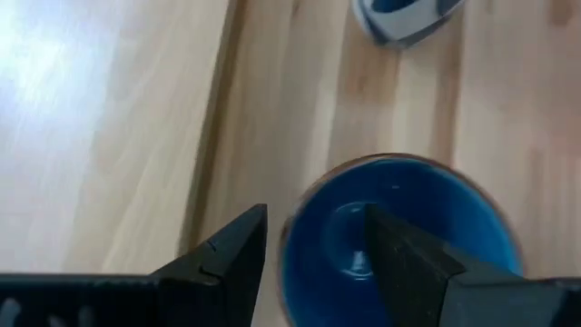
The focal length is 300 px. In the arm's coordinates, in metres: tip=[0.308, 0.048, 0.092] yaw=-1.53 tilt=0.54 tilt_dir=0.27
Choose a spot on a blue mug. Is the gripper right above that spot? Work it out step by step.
Blue mug: pixel (328, 213)
Where the gripper would land: (325, 218)
Offset right in the picture ≈ 0.001 m
Offset up in the picture ≈ 0.003 m
Picture right, in the arm's axes = (cos(yaw), sin(yaw)) = (cos(-1.53), sin(-1.53)) = (0.041, -0.999)
Picture up, in the arm's axes = (-sin(yaw), cos(yaw)) = (0.999, 0.041)
Move = offset right × picture right + offset up × picture up = 0.001 × (0.041, -0.999) + 0.003 × (0.999, 0.041) = (0.003, -0.001) m
Target = tip + move = (0.308, 0.048) + (0.003, -0.001) = (0.311, 0.047) m
Length of the move = √(0.003² + (-0.001)²) = 0.003 m
Lined up (within 0.02 m)? 0.003 < 0.02, so yes
